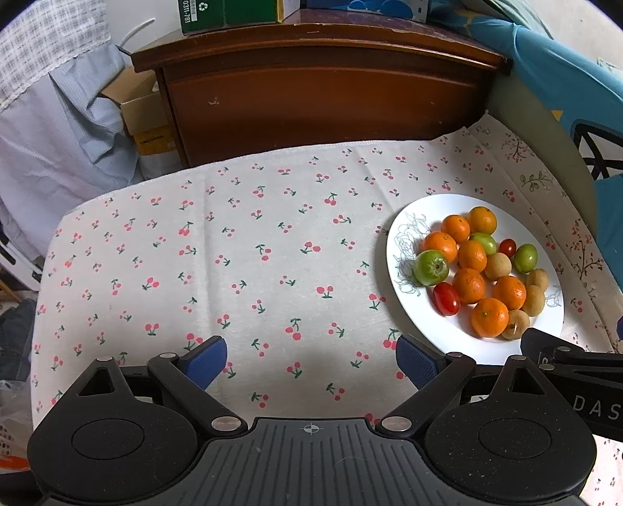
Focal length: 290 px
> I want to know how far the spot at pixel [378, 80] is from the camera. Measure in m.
0.310 m.
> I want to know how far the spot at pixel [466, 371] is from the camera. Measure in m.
0.081 m.
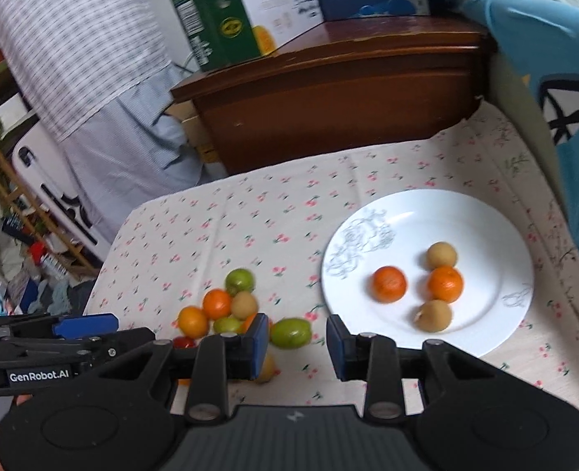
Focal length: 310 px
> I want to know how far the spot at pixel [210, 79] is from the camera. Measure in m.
0.417 m.
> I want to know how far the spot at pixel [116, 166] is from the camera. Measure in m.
0.657 m.
